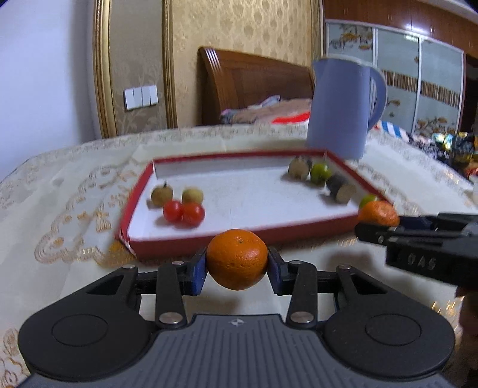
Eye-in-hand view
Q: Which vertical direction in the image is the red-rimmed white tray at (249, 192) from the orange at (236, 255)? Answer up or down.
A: up
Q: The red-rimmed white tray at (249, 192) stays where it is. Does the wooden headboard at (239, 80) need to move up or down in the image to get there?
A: down
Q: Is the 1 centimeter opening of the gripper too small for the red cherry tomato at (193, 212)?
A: Yes
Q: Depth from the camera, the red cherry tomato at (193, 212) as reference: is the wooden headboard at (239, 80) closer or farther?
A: farther
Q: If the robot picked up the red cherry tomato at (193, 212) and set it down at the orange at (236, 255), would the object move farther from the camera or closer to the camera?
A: closer
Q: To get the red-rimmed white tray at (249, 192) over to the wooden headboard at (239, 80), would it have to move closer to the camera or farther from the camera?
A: farther
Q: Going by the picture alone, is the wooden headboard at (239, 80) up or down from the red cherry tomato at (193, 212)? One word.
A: up
